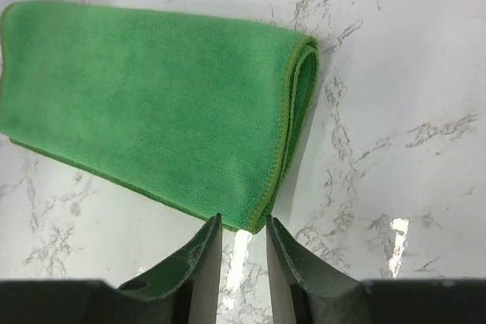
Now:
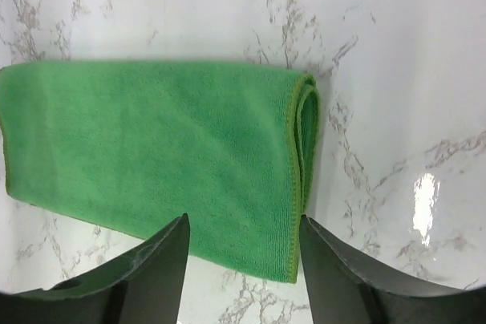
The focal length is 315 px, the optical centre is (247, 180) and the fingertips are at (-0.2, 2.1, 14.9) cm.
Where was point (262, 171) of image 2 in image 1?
[254, 120]
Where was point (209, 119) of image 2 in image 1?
[212, 67]
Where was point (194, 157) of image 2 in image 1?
[191, 103]
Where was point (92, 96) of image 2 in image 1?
[102, 37]
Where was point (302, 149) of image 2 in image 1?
[295, 103]
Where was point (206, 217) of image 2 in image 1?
[191, 162]
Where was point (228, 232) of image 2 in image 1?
[209, 175]
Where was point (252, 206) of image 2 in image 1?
[238, 152]
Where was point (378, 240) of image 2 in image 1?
[353, 211]
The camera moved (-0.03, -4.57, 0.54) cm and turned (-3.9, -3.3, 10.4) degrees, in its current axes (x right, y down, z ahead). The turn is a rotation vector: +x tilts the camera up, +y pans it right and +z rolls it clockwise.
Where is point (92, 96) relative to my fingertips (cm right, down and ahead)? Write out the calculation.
Match in image 1: (102, 37)
Lens distortion: small
With the camera's turn undone = (102, 37) rotated by (3.9, 3.3, -10.4) degrees = (94, 42)
Parallax in y = 42 − 96 = -54 px
Pixels from centre = 42 − 180 = -138 px
Depth = (focal length × move down − pixels from centre × move ahead) ÷ parallax = (315 × (-4.57) − (-138) × 0.54) ÷ (-54) = (-1439.55 − (-74.52)) ÷ (-54) = -1365.03 ÷ (-54) = 25.3 cm
Right of the camera = (x − centre x) × depth ÷ focal length = (92 − 247) × 25.3 ÷ 315 = -12.4 cm
Down from the camera = (y − centre y) × depth ÷ focal length = (96 − 180) × 25.3 ÷ 315 = -6.7 cm
From the fingertips = (right, down, depth) − fingertips = (-12.4, -6.7, 25.3) − (-0.2, 2.1, 14.9) = (-12.2, -8.8, 10.4) cm
Between the fingers? no
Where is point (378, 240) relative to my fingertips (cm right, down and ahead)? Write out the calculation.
Match in image 1: (353, 211)
Lens distortion: small
With the camera's turn undone = (353, 211) rotated by (3.9, 3.3, -10.4) degrees = (375, 168)
Parallax in y = 168 − 240 = -72 px
Pixels from centre = 168 − 180 = -12 px
Depth = (focal length × move down − pixels from centre × move ahead) ÷ parallax = (315 × (-4.57) − (-12) × 0.54) ÷ (-72) = (-1439.55 − (-6.48)) ÷ (-72) = -1433.07 ÷ (-72) = 19.9 cm
Right of the camera = (x − centre x) × depth ÷ focal length = (378 − 247) × 19.9 ÷ 315 = 8.3 cm
Down from the camera = (y − centre y) × depth ÷ focal length = (240 − 180) × 19.9 ÷ 315 = 3.8 cm
From the fingertips = (right, down, depth) − fingertips = (8.3, 3.8, 19.9) − (-0.2, 2.1, 14.9) = (8.5, 1.7, 5.0) cm
Between the fingers? no
